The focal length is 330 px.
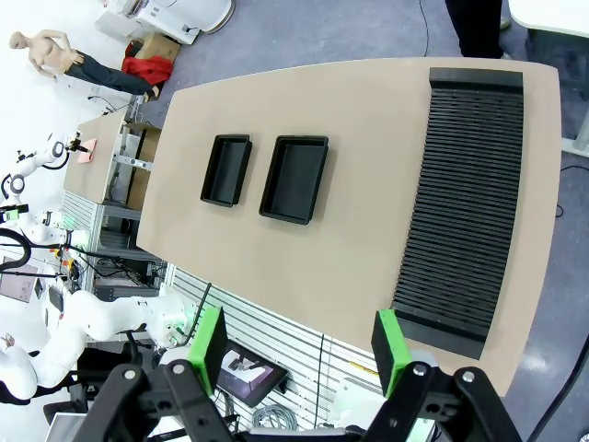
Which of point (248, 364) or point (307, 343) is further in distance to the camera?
point (248, 364)

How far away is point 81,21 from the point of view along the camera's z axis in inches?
95.24

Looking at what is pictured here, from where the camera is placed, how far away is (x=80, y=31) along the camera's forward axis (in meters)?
2.469

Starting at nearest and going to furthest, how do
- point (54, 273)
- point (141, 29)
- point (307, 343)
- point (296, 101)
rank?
point (296, 101), point (307, 343), point (54, 273), point (141, 29)

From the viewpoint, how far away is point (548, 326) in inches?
39.91

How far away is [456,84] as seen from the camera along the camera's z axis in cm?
50.2

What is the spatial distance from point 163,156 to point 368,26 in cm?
142.1

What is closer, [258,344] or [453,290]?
[453,290]

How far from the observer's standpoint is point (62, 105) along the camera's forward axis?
2599mm

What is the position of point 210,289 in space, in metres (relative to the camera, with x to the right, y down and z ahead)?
(-0.276, 0.195, 1.046)

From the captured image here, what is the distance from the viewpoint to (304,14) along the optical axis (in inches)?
76.60

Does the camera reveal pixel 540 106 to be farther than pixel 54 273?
No

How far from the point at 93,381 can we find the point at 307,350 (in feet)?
7.031

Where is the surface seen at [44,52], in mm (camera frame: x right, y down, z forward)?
(-2235, -1585, 2007)

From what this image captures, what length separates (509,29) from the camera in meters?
1.178

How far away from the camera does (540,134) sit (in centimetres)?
43.3

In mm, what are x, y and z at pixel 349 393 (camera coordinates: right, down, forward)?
(132, 393, 719)

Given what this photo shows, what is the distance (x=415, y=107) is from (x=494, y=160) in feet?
0.638

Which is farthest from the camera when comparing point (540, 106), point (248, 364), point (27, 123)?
point (27, 123)

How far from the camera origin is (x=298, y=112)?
0.751 m

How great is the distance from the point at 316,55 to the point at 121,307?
1748 millimetres

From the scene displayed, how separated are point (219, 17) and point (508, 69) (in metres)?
2.683

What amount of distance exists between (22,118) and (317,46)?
9.231 feet
